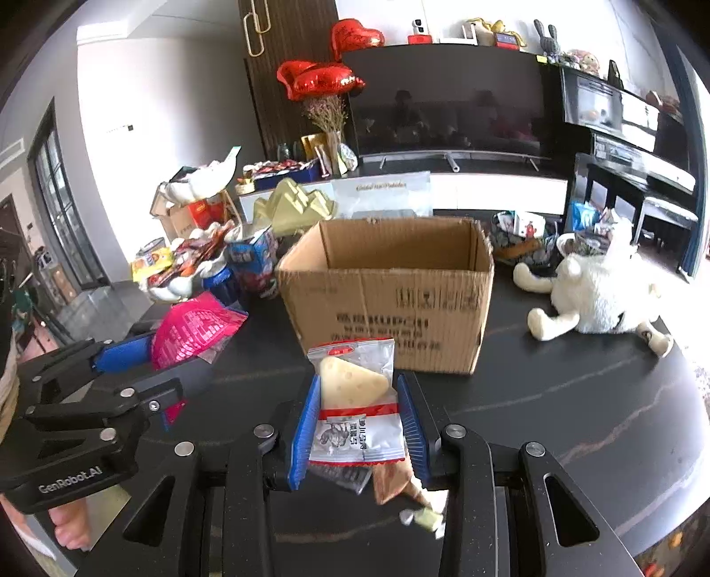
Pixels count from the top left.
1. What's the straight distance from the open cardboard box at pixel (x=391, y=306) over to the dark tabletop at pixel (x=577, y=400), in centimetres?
About 28.3 centimetres.
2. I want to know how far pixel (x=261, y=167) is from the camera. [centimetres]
Close to 149.0 centimetres.
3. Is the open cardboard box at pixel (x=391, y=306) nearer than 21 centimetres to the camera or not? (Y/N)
N
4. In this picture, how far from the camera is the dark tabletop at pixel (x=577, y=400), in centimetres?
The depth is 25.9 centimetres.
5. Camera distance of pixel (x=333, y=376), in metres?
Roughly 0.123 metres.
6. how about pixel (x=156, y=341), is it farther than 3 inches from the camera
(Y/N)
Y
